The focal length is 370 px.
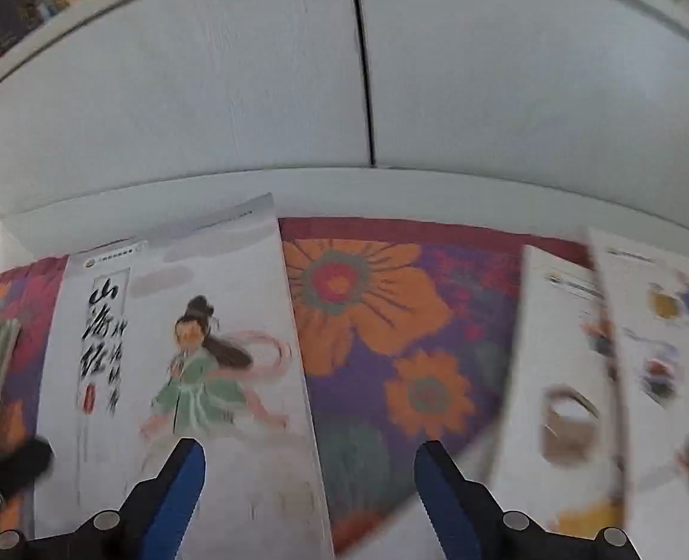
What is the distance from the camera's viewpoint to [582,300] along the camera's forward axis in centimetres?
17.1

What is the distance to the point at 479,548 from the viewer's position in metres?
0.060

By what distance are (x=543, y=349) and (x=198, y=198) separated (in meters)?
0.255

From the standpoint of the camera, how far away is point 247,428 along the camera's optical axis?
151 mm

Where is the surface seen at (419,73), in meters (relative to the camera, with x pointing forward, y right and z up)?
(0.201, 0.049, 0.130)

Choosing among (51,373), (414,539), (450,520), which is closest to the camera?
(450,520)

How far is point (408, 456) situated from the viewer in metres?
0.139

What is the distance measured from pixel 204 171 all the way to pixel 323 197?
0.108 metres

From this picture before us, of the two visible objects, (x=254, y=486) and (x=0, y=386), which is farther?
(x=0, y=386)

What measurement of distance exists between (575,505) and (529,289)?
109 mm

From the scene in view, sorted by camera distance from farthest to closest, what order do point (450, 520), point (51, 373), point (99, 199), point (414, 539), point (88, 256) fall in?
point (99, 199) → point (88, 256) → point (51, 373) → point (414, 539) → point (450, 520)

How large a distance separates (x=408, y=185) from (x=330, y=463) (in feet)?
0.625

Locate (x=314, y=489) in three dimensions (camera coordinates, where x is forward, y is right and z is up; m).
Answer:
(0.133, -0.011, -0.085)

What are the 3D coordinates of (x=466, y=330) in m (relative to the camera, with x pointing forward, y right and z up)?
(0.173, 0.060, -0.023)

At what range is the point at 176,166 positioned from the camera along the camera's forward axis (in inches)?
10.89

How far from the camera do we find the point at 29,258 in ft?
0.874

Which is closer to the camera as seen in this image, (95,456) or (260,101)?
(95,456)

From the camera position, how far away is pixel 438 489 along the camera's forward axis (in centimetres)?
8.6

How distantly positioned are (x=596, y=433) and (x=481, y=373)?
66mm

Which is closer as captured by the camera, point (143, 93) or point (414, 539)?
point (414, 539)

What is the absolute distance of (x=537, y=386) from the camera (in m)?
0.148

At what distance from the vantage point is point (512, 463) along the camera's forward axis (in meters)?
0.130

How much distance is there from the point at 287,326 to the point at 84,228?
0.234m
